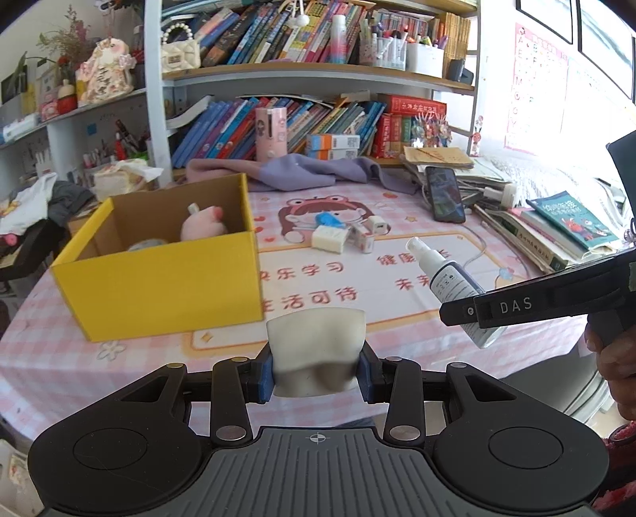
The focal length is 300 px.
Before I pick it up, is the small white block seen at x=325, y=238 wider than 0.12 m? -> No
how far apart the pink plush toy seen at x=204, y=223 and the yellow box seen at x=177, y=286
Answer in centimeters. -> About 14.8 cm apart.
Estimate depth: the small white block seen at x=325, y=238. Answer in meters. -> Its depth is about 0.472 m.
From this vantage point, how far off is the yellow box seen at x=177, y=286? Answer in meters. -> 0.287 m.
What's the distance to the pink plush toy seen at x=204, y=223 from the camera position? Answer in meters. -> About 0.405 m from the camera.
